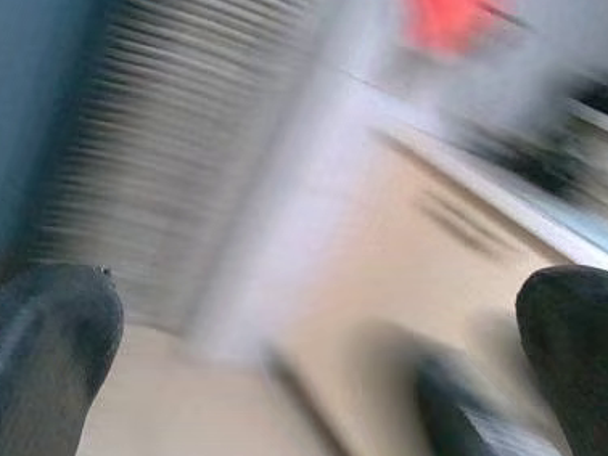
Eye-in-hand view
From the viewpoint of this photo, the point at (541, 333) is 3.8 inches away.
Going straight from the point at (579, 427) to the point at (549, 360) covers 0.5 inches.
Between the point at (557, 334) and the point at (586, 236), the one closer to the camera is the point at (557, 334).
